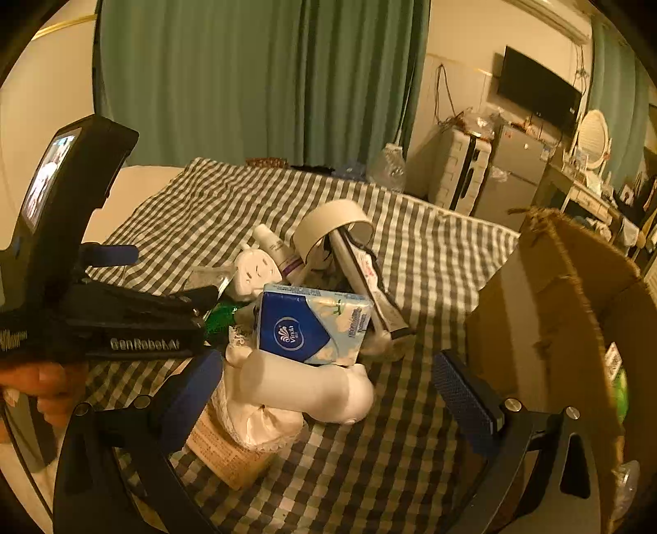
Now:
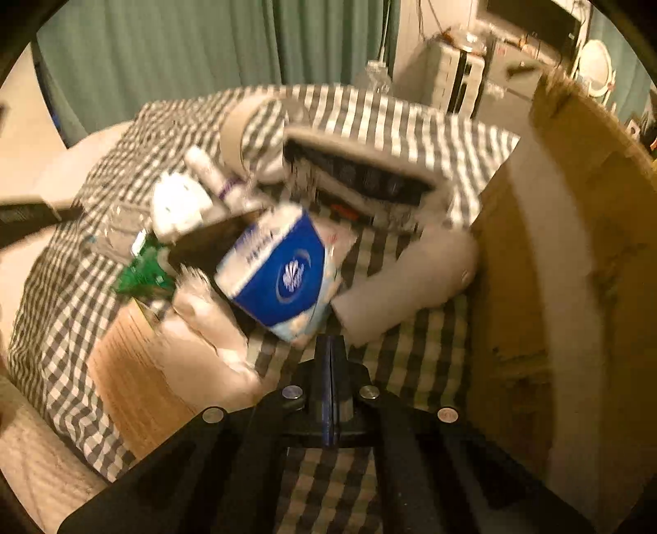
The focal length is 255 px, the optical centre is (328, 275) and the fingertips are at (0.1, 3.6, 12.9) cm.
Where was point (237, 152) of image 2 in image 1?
[311, 243]
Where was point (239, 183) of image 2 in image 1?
[300, 264]
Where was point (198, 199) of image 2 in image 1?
[272, 272]
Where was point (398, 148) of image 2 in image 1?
[419, 248]
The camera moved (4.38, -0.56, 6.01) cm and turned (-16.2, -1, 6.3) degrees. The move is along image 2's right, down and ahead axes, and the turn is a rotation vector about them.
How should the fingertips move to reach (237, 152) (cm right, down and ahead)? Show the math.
In image 1: (311, 243)
Lens distortion: too large to triangulate
Estimated depth ≈ 16.5 cm
Right of the camera ≈ -6.7 cm
Down from the camera ≈ -9.2 cm
From the fingertips = (right, down, depth) − fingertips = (-6.7, -9.2, 16.5) − (0.1, 3.6, 12.9) = (-6.8, -12.8, 3.6) cm
Between the fingers? no
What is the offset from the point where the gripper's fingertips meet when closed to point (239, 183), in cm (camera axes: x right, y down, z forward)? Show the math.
In image 1: (300, 264)
Lens distortion: too large to triangulate
Estimated depth ≈ 19.1 cm
Right of the camera ≈ -7.3 cm
Down from the camera ≈ -7.6 cm
From the fingertips = (right, down, depth) − fingertips = (-7.3, -7.6, 19.1) − (0.1, 3.6, 12.9) = (-7.4, -11.2, 6.2) cm
Between the fingers? no
